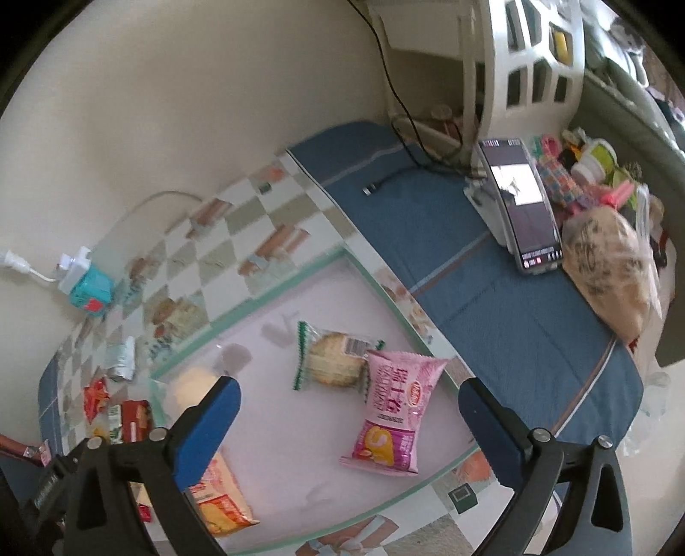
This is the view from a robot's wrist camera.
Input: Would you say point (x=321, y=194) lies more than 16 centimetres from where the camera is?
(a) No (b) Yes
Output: (b)
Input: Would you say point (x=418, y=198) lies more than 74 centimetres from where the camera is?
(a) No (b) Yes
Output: (a)
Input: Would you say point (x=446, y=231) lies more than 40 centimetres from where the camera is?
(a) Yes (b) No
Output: (b)
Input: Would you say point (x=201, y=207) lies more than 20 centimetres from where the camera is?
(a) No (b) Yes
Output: (b)
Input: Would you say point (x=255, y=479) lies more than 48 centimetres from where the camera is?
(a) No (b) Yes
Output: (a)
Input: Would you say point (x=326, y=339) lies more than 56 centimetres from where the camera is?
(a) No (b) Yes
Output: (a)
